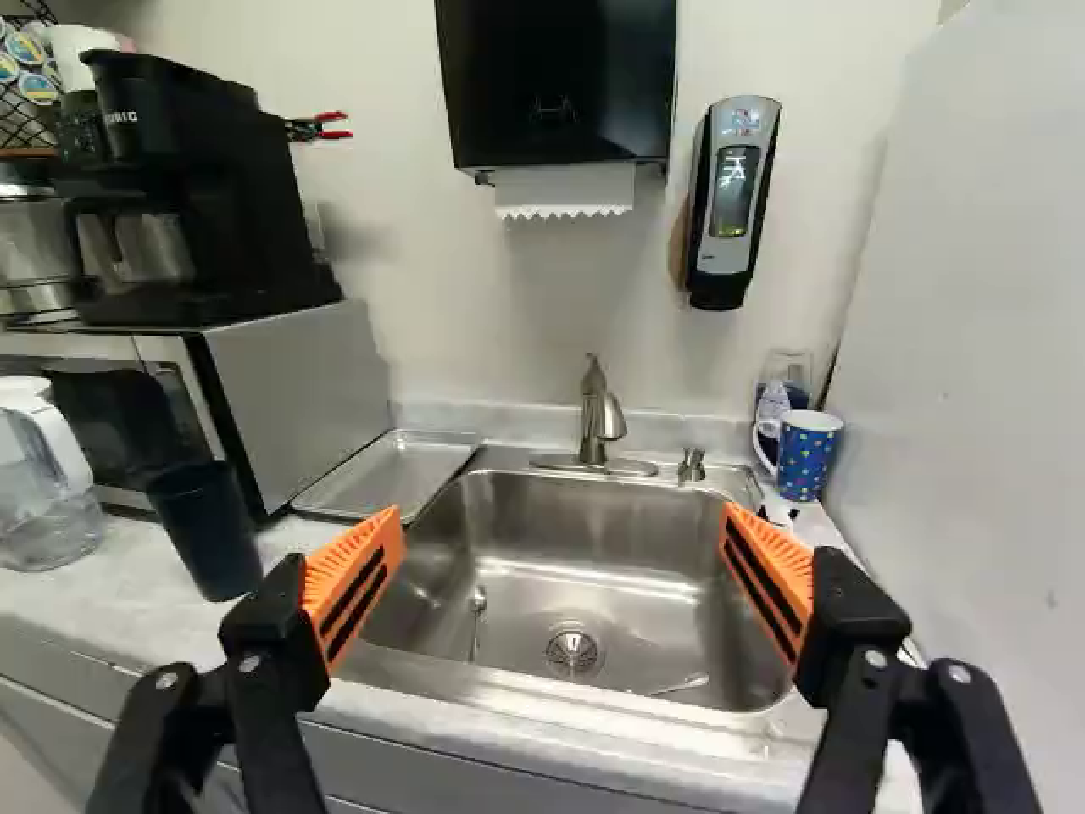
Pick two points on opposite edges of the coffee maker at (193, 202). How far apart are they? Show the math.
Real size: about 32.3 cm
Opposite edges: (171, 62), (213, 323)
Size in the image = sqrt((213 - 171)^2 + (323 - 62)^2) = 264 px
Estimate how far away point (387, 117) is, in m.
0.742
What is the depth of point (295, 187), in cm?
68.1
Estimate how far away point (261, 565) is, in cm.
56.2
